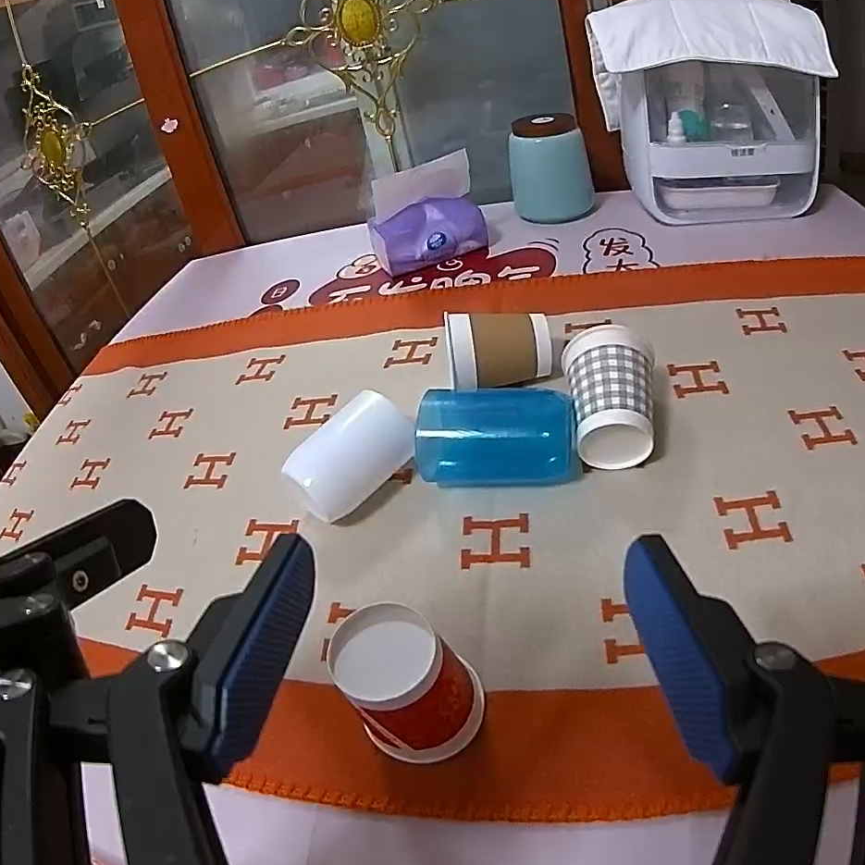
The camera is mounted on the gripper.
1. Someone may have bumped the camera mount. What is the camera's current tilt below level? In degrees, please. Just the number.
41
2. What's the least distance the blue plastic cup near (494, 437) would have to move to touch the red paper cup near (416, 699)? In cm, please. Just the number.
13.6
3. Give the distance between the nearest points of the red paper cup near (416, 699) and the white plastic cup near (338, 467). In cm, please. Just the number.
12.4
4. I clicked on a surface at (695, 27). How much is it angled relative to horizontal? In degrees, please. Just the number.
49
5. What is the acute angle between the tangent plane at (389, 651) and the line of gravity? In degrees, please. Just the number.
86
